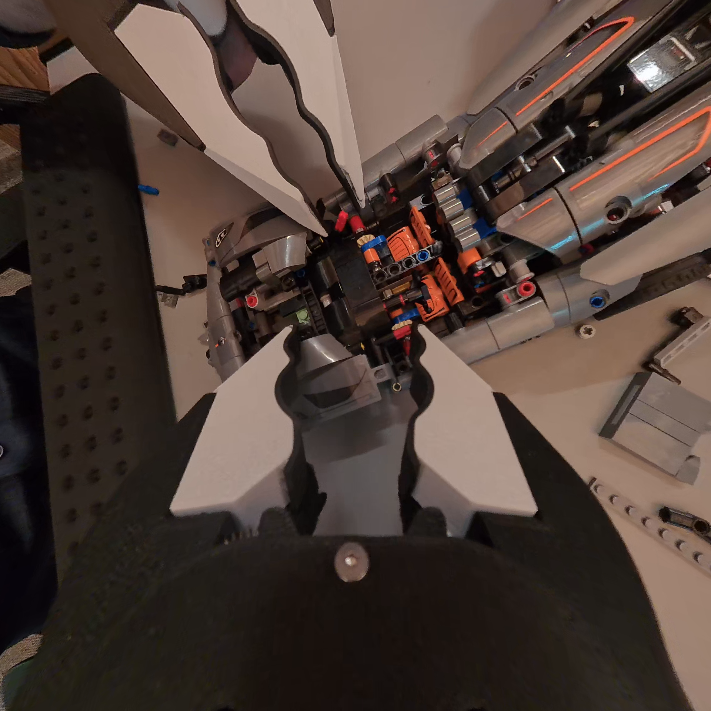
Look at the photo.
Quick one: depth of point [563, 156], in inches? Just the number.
4.4

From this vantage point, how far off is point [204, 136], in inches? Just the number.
4.9

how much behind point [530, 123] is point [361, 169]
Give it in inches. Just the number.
1.4

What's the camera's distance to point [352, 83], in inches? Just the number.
8.6

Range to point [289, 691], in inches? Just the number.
1.5

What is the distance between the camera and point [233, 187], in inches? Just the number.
9.1

